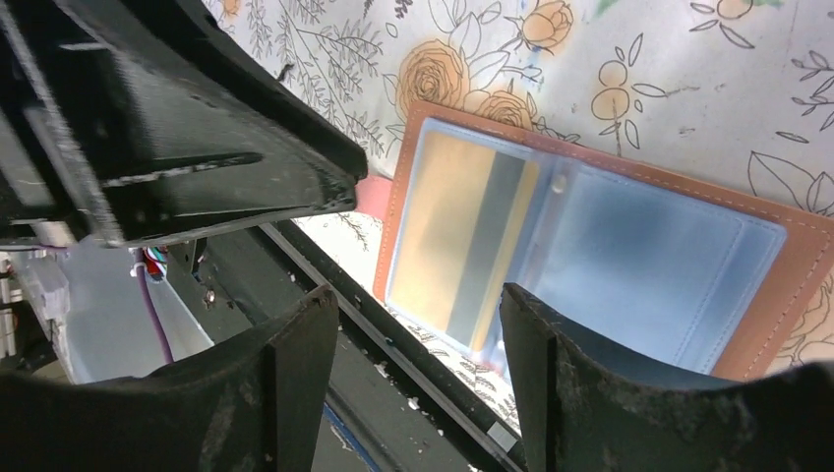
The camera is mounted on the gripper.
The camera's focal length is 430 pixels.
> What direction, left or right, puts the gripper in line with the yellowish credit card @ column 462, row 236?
right
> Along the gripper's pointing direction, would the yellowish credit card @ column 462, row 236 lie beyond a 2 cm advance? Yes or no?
Yes.
